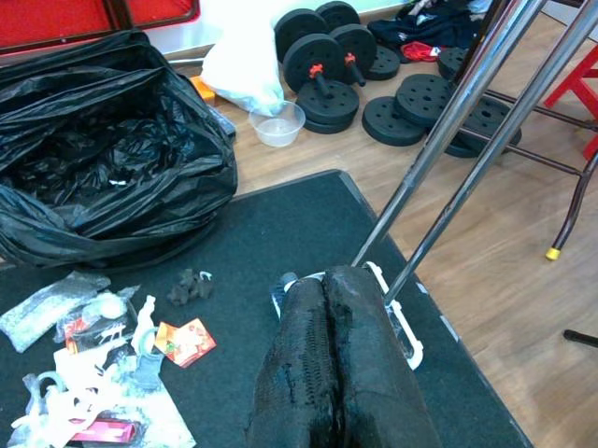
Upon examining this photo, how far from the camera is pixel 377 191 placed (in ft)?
3.44

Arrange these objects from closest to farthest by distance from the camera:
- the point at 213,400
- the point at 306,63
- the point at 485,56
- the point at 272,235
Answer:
the point at 485,56 < the point at 213,400 < the point at 272,235 < the point at 306,63

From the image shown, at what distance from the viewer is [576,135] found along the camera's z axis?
1271mm

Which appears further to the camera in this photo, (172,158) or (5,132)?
(172,158)

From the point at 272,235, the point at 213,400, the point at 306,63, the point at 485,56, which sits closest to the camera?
the point at 485,56

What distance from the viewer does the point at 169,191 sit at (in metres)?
0.77

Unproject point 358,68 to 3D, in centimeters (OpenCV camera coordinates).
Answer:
(19.1, -52.9, 128.8)

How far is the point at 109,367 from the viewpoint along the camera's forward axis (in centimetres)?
70.4

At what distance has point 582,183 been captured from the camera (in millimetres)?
973

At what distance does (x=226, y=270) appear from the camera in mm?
866

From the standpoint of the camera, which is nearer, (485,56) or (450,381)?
(485,56)

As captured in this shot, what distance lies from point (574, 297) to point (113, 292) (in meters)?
1.07

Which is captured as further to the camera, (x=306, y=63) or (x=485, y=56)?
(x=306, y=63)

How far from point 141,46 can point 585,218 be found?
4.118ft

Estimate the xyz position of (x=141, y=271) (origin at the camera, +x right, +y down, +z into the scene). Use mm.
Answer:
(-361, 109, 845)

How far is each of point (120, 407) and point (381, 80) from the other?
4.147 ft

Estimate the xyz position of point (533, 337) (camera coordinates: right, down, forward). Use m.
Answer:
(0.518, 0.258, 0.844)

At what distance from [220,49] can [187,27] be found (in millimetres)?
137

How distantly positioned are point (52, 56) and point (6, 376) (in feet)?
2.13

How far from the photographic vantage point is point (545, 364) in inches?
31.89

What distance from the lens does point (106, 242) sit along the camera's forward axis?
2.293ft

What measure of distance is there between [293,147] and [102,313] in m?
0.67

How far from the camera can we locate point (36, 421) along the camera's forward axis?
646mm
